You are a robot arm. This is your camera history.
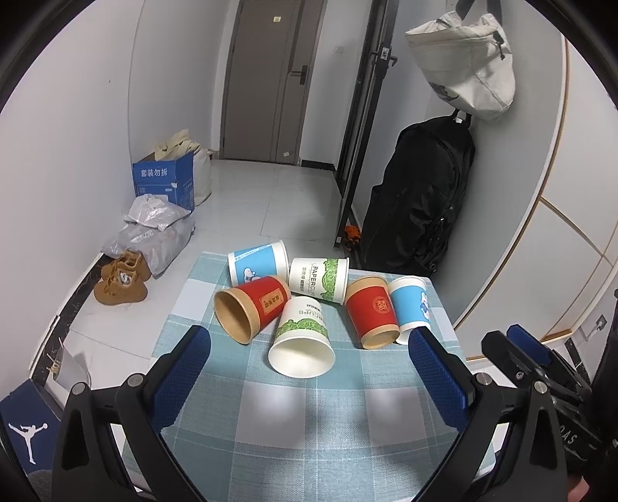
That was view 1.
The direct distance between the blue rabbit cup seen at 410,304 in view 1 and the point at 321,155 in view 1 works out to 219.7 cm.
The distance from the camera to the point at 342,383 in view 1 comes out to 24.5 cm.
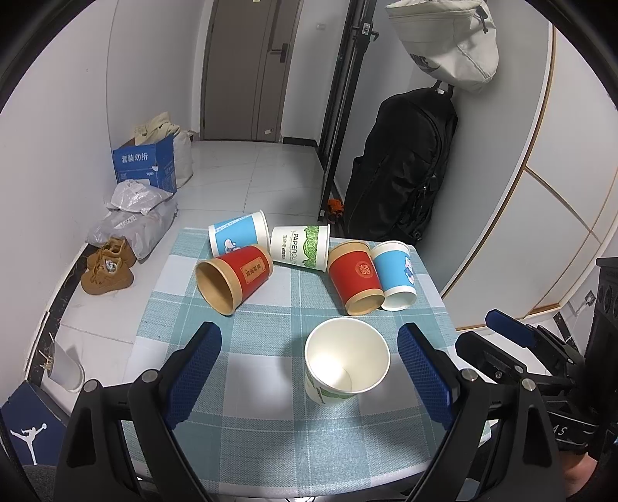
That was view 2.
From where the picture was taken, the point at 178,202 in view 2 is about 113.4 cm away.
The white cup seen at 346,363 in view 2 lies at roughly 22.2 cm from the camera.
